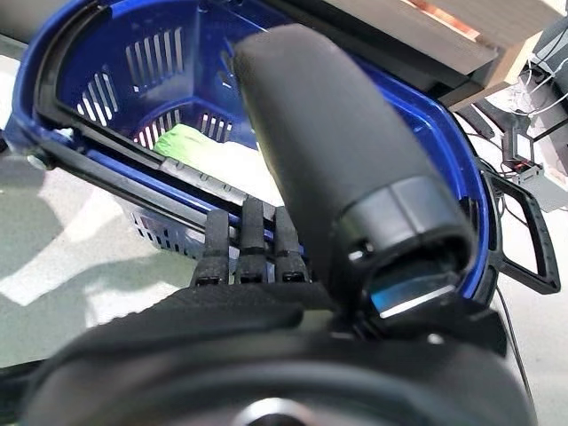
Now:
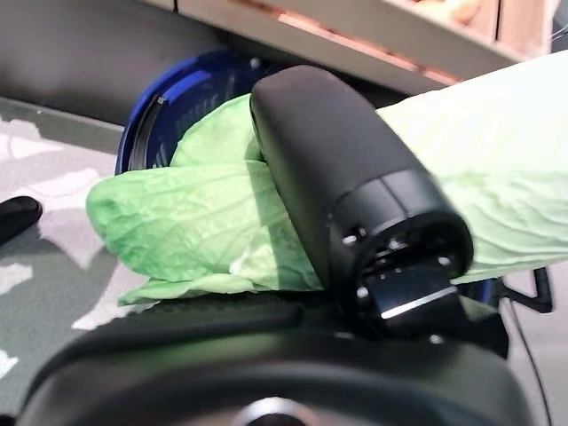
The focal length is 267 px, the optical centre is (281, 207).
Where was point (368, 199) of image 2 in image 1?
moved
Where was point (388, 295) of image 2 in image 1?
on the gripper
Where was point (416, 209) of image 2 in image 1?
moved
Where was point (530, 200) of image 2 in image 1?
out of view
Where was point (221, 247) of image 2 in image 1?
out of view
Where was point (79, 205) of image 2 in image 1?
hidden
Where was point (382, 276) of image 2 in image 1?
on the gripper
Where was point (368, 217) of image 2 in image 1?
moved
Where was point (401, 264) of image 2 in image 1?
on the gripper
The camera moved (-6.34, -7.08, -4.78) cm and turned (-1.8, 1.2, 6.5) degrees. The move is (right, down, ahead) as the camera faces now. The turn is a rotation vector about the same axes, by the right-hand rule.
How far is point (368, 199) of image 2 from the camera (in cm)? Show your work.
Same point in image 1: it moved, so can't triangulate
Depth by eye ≈ 5.2 cm
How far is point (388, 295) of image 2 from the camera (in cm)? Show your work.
Same point in image 1: it moves with the camera, so can't triangulate
Depth by eye ≈ 5.3 cm
